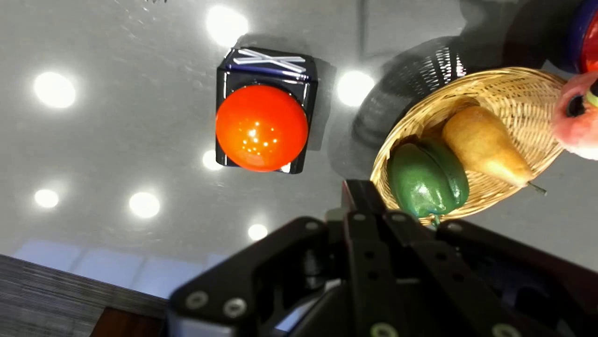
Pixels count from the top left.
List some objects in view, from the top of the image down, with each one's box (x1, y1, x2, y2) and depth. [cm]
black box: [216, 47, 318, 174]; 32.0 cm
wicker basket: [370, 67, 565, 220]; 38.4 cm
pink plush toy: [552, 72, 598, 160]; 29.3 cm
orange ball: [215, 85, 308, 172]; 30.6 cm
yellow pear: [442, 106, 533, 187]; 36.7 cm
green bell pepper: [387, 139, 469, 218]; 36.3 cm

